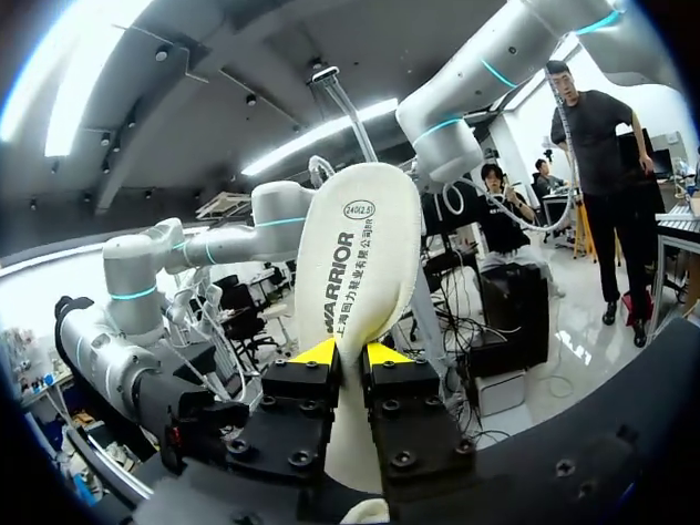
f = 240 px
> How far is the point at (330, 238) from me, looking through this camera?
(A) 6.5 cm
(B) 28.7 cm
(C) 13.6 cm
(D) 60.4 cm
C
> Please identify which of the point at (380, 233) and the point at (291, 377) is nearest the camera.
(A) the point at (291, 377)
(B) the point at (380, 233)
A
> Is it the case that the point at (316, 68) lies farther from the camera than the point at (514, 331)?
(A) No
(B) Yes
B
> what is distance of the point at (216, 157) to the camera
(A) 347.6 cm
(B) 205.3 cm
A
> I'm wondering how far the point at (514, 331) is from the point at (330, 238).
(A) 552.4 cm
(B) 126.1 cm
(C) 206.3 cm
(D) 337.6 cm
B
> Give me the range from the camera to the point at (453, 340).
(A) 73.8 cm
(B) 113.2 cm
(C) 173.8 cm
B
